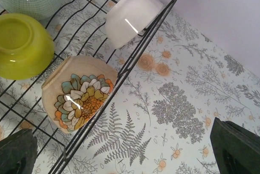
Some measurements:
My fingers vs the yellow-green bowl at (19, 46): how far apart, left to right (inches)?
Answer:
left 6.2
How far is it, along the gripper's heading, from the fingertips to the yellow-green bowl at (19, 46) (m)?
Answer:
0.187
